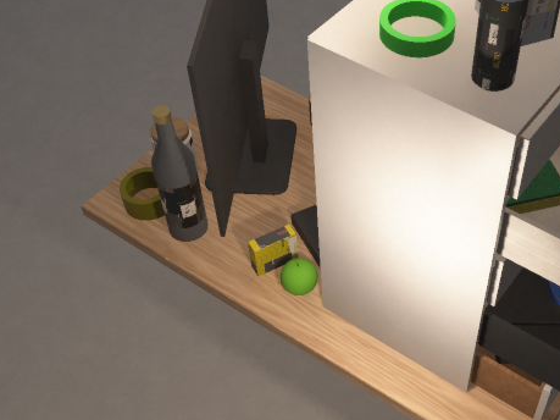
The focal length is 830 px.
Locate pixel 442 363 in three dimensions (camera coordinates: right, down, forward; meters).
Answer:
(0.269, 0.255, 1.366)

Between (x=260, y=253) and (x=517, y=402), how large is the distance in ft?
1.721

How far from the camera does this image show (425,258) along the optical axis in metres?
1.207

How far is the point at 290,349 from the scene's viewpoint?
233.5 cm

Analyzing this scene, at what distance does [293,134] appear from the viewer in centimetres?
180.9

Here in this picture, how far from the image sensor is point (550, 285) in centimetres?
134.0

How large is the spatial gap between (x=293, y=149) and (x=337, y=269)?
0.452 meters

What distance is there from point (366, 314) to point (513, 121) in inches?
22.40

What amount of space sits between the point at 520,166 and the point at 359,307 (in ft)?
1.711

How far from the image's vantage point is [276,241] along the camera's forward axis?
153.1cm

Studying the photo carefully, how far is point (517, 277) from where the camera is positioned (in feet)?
4.486

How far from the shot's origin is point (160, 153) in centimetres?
149.2

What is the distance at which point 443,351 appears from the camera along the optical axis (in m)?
1.339

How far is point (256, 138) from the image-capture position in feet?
5.604

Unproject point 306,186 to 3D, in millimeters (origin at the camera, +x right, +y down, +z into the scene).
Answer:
(55, -49, 1719)

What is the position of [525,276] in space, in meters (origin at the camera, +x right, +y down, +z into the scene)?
(0.411, 0.112, 1.368)
